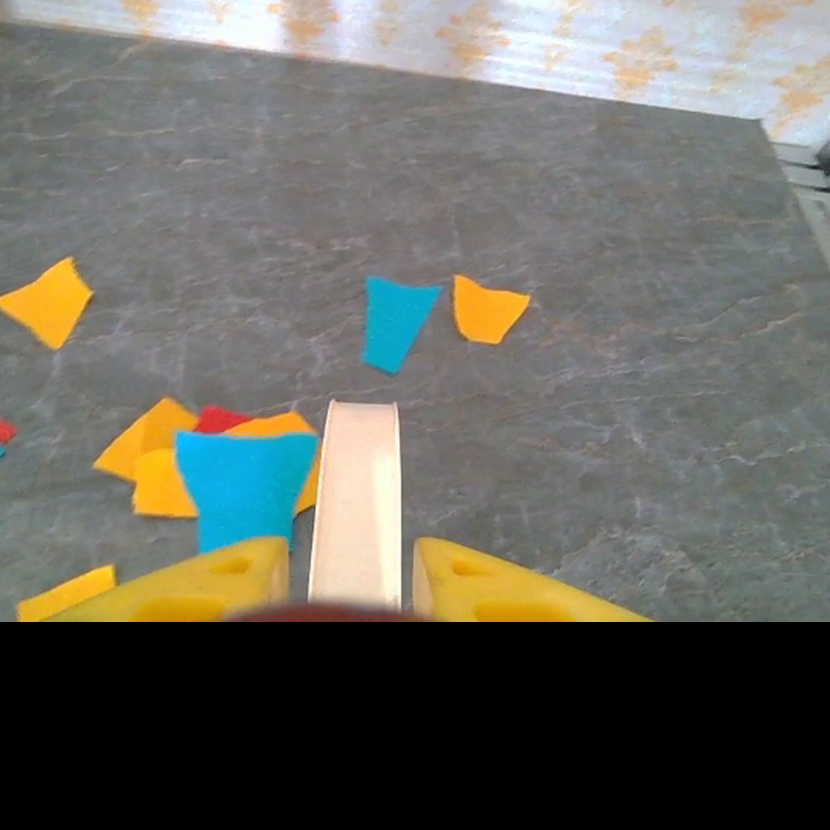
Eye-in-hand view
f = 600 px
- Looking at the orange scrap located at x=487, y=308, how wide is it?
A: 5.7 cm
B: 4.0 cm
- B
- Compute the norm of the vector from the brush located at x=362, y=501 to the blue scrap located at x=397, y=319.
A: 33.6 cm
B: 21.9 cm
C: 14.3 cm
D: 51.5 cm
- B
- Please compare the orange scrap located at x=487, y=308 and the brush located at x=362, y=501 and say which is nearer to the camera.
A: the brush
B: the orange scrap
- A
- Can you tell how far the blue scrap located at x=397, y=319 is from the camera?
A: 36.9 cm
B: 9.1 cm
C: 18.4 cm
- A
